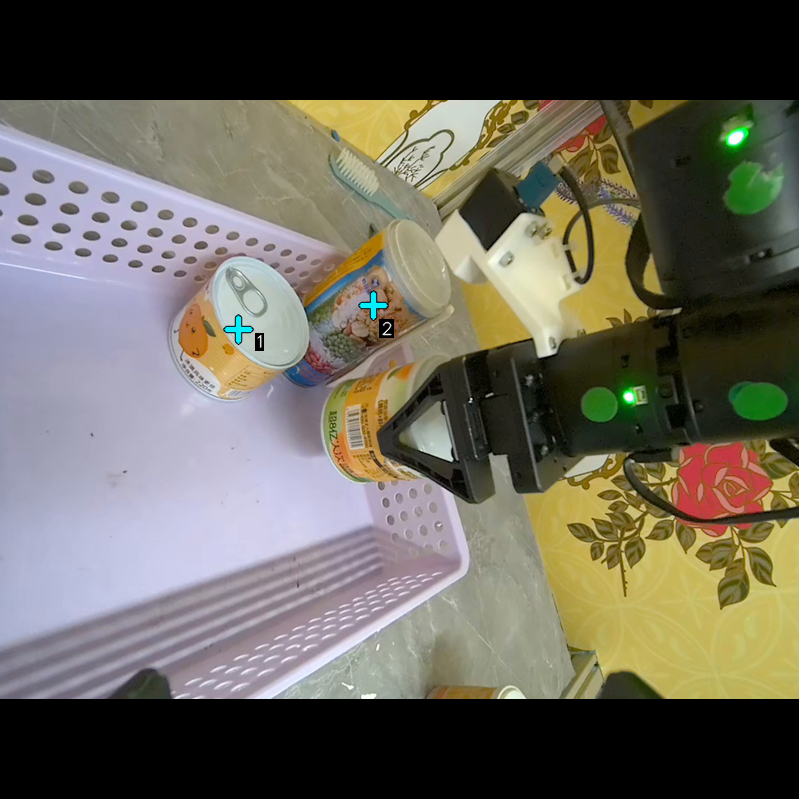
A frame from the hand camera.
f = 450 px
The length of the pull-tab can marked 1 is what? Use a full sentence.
In the real world, the longest dimension of the pull-tab can marked 1 is about 9.5 centimeters.

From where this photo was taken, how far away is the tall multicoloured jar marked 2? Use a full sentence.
From where the picture was taken, the tall multicoloured jar marked 2 is about 31.8 centimeters away.

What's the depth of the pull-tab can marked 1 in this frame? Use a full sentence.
The distance between the lens and the pull-tab can marked 1 is 28.6 centimeters.

